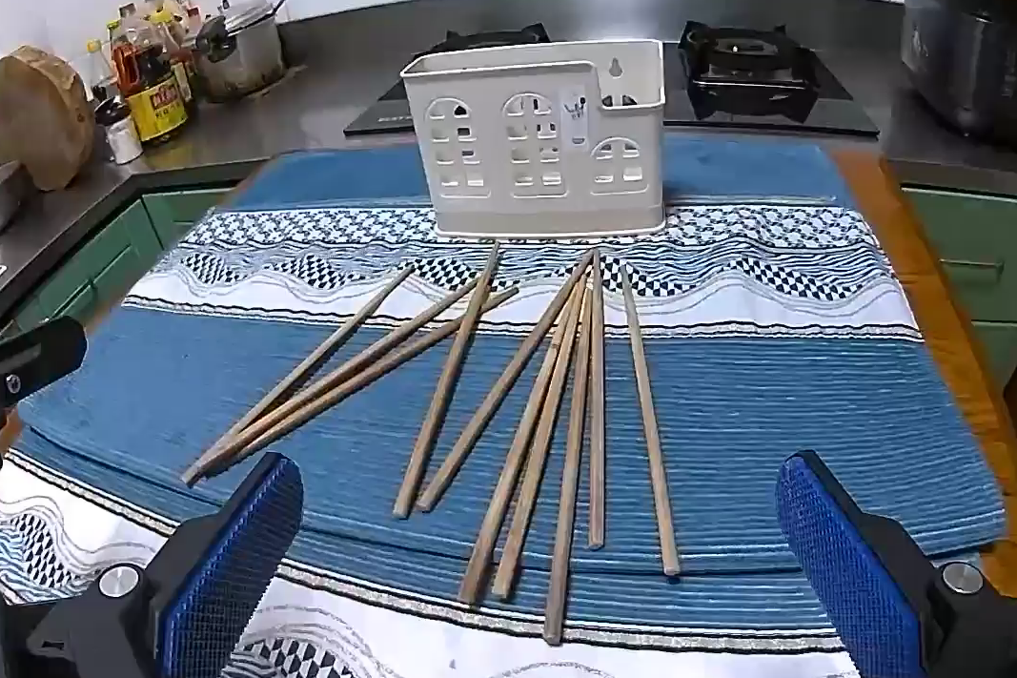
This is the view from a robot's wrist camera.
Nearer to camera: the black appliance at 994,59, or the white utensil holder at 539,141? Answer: The white utensil holder is closest.
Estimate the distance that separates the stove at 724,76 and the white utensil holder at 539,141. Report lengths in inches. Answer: Roughly 20.8 inches in a straight line.
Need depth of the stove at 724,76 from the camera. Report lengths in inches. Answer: It's roughly 32.0 inches from the lens.
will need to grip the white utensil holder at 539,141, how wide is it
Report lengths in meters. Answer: Around 0.188 meters, I'd say.
